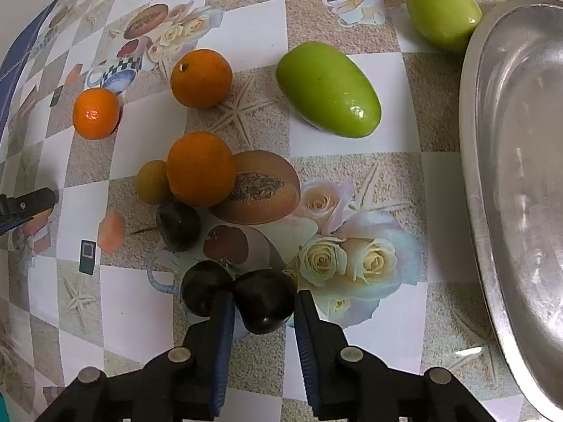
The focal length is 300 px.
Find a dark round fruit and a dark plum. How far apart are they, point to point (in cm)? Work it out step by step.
Dark round fruit: at (263, 293), depth ~ 12.1 cm
Dark plum: at (177, 219), depth ~ 14.0 cm
Difference across the image ~ 5.2 cm
Depth difference = 14.0 - 12.1 = 1.9 cm
Total distance = sqrt(difference across the image**2 + depth difference**2) = sqrt(5.2**2 + 1.9**2) = 5.5 cm
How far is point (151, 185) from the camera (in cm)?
15.2
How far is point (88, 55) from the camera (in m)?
0.236
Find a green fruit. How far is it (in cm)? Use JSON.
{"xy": [330, 91], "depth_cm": 11.1}
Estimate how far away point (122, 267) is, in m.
0.176
